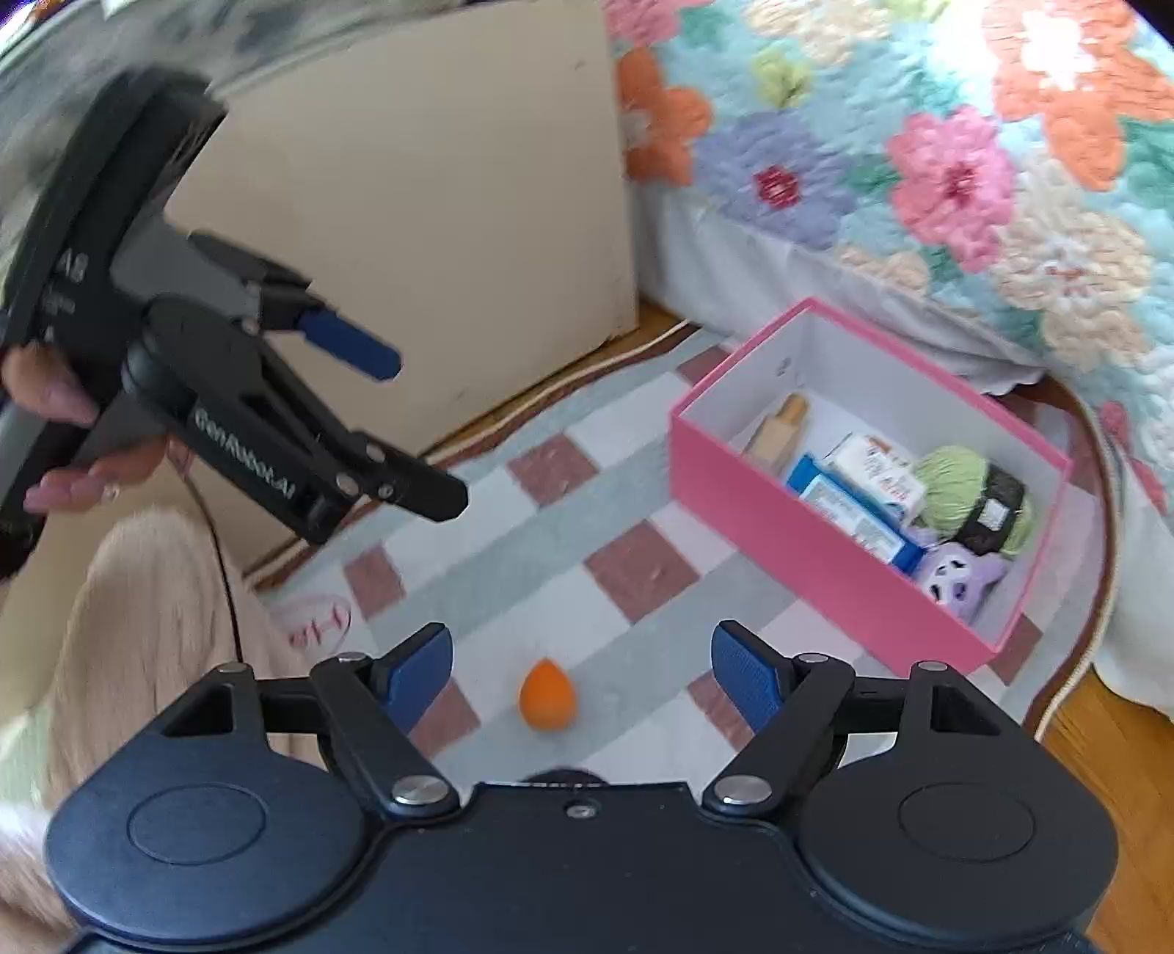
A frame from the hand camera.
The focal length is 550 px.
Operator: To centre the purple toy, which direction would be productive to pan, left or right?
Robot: right
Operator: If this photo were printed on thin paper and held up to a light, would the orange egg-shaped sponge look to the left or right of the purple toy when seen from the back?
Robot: right
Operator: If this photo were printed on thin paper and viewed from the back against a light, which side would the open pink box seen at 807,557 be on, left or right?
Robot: left
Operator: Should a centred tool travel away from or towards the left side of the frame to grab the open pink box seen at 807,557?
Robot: away from
